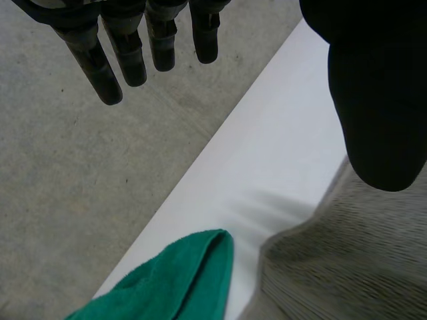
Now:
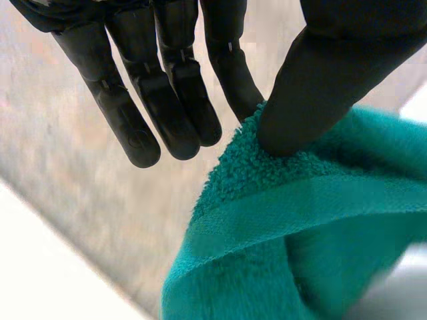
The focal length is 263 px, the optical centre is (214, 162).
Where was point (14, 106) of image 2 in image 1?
out of view
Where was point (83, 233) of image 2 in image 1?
out of view
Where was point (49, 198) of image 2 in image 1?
out of view
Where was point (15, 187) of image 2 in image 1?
out of view
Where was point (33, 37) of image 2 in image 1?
out of view
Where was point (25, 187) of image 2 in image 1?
out of view
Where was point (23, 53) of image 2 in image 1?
out of view
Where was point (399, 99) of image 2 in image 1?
[228, 104]
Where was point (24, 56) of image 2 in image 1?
out of view
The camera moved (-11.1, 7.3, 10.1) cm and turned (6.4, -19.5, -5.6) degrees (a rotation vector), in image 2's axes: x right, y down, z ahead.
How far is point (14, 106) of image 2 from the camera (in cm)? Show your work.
Match in image 1: out of view, so can't triangulate
Estimated depth ≈ 48.8 cm
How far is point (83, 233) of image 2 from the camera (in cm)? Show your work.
Match in image 1: out of view, so can't triangulate
Estimated depth ≈ 49.4 cm
